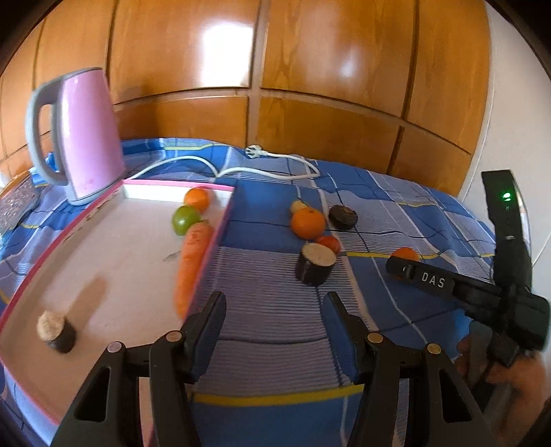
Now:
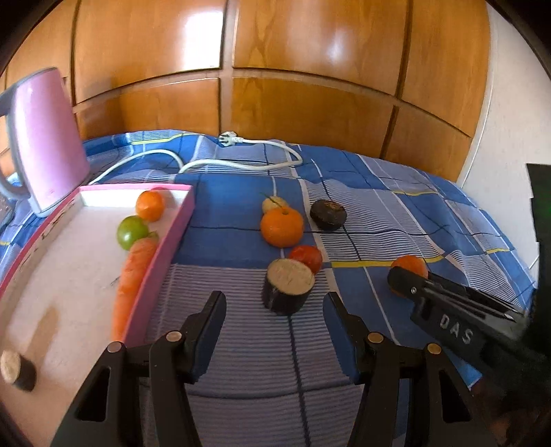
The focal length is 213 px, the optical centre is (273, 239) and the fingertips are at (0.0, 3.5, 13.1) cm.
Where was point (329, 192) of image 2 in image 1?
[343, 200]
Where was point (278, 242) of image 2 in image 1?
[305, 235]
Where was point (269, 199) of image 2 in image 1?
[297, 201]
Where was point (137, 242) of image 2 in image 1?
[194, 225]
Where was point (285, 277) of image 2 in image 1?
[316, 254]
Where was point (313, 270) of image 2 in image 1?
[335, 253]
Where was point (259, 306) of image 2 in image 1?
[293, 279]
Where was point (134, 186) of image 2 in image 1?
[178, 183]
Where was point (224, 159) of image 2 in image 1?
[254, 168]
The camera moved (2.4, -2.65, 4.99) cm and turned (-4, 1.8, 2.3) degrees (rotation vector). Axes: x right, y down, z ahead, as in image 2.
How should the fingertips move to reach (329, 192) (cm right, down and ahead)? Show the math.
Match in image 1: (343, 200)
Lens distortion: small
Corrected for the turn = (343, 200) rotated by (4, -1.8, -2.3) degrees = (335, 182)
Shift in y = 182 − 192 = -10 px
Pixels from centre = 182 − 239 = -57 px
Depth = (focal length × move down − pixels from centre × move ahead) ÷ shift = (213 × (-2.65) − (-57) × 4.99) ÷ (-10) = (-564.45 − (-284.43)) ÷ (-10) = -280.02 ÷ (-10) = 28.0 cm
Right of the camera ≈ 7.7 cm
Down from the camera ≈ -6.5 cm
From the fingertips = (right, down, depth) − fingertips = (7.7, -6.5, 28.0) − (0.0, 3.5, 13.1) = (7.7, -10.0, 14.9) cm
If I closed now, would that point be between the fingertips? no
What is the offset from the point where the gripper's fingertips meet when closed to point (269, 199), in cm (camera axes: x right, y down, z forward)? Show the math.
Match in image 1: (297, 201)
Lens distortion: small
Corrected for the turn = (297, 201) rotated by (4, -1.8, -2.3) degrees = (289, 185)
Shift in x = 289 − 269 = 20 px
Pixels from centre = 289 − 273 = 16 px
Depth = (focal length × move right − pixels from centre × move ahead) ÷ shift = (213 × 2.4 − 16 × 4.99) ÷ 20 = (511.2 − 79.84) ÷ 20 = 431.36 ÷ 20 = 21.6 cm
Right of the camera = (x − centre x) × depth ÷ focal length = (269 − 273) × 21.6 ÷ 213 = -0.4 cm
Down from the camera = (y − centre y) × depth ÷ focal length = (199 − 239) × 21.6 ÷ 213 = -4.1 cm
From the fingertips = (right, down, depth) − fingertips = (-0.4, -4.1, 21.6) − (0.0, 3.5, 13.1) = (-0.4, -7.6, 8.5) cm
If I closed now, would that point be between the fingertips? no
